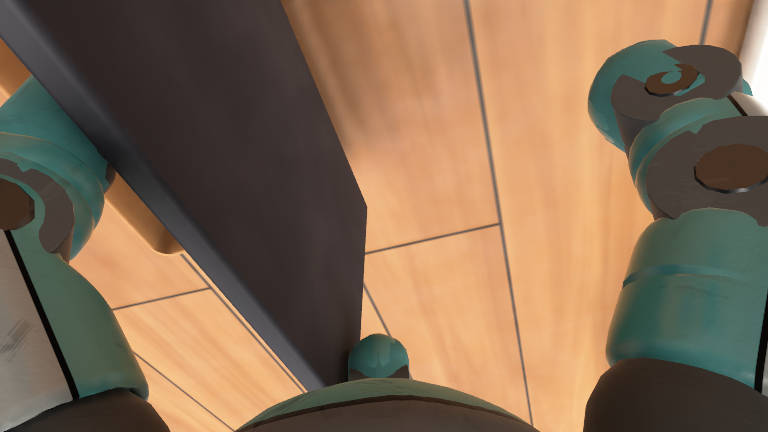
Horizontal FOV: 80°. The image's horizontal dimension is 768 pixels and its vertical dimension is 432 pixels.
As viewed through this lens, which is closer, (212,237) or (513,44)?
(212,237)

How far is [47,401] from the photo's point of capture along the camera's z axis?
5.2 cm

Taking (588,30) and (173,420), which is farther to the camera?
(173,420)

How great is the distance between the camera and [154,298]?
38.5cm

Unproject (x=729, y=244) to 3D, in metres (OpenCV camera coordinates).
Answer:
(0.045, 0.004, 0.060)

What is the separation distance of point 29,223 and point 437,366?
1.491 feet

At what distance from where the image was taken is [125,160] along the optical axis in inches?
3.35

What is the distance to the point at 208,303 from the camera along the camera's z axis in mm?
392

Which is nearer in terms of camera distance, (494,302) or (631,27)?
(631,27)

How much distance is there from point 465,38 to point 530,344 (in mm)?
324

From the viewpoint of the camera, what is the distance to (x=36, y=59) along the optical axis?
0.235 ft

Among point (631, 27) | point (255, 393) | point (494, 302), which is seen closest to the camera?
point (631, 27)

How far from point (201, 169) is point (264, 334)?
5.0cm

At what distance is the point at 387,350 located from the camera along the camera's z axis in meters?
0.163

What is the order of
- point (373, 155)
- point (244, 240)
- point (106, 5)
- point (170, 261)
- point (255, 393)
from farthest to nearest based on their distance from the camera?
point (255, 393) → point (170, 261) → point (373, 155) → point (244, 240) → point (106, 5)

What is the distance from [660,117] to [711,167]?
16mm

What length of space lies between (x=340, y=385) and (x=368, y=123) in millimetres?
248

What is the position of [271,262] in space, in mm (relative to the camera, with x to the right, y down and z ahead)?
(-31, 13, 127)

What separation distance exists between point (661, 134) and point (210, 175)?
93 millimetres

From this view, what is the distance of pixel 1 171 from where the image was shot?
0.226ft

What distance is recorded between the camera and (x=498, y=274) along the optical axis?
14.91 inches

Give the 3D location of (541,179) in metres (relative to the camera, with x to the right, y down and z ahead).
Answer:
(0.107, -0.025, 0.311)

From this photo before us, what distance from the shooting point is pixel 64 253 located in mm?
69
